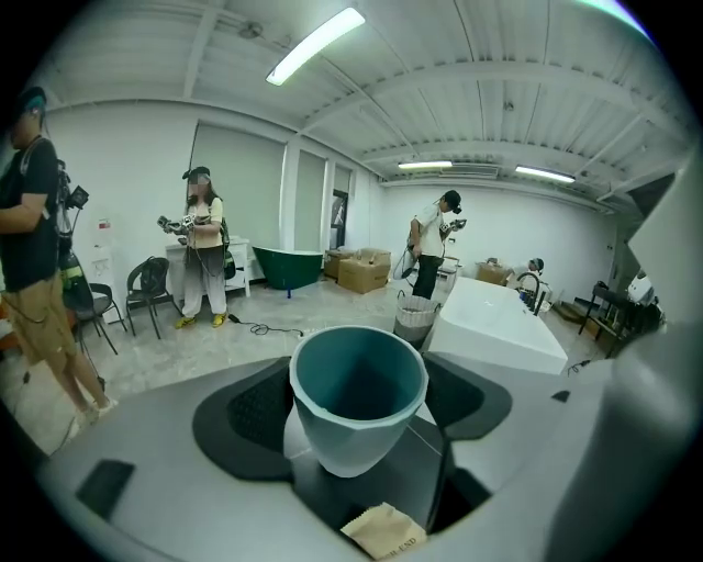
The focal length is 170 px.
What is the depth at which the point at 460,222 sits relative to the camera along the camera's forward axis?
1.505m

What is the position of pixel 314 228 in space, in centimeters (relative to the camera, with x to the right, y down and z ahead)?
(-82.1, -106.2, 340.0)

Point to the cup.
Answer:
[357,401]

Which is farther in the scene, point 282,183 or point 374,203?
point 374,203

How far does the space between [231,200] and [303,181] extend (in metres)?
1.403

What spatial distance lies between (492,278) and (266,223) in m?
4.628

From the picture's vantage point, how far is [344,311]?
2027mm

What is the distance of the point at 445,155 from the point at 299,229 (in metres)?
3.470

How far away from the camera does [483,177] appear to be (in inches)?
108.41

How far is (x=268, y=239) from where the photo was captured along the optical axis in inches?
106.53

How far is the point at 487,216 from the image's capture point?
128.47 inches

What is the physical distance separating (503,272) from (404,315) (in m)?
3.234

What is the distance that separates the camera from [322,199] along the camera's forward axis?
131.97 inches

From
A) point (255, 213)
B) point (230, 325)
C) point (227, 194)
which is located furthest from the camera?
point (255, 213)

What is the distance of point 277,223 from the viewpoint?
9.048 feet

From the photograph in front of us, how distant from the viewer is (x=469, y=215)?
3.513 meters

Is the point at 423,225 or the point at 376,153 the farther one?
the point at 376,153

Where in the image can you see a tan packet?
(385, 532)

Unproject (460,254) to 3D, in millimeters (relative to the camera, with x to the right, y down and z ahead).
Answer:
(2770, -634, 3829)
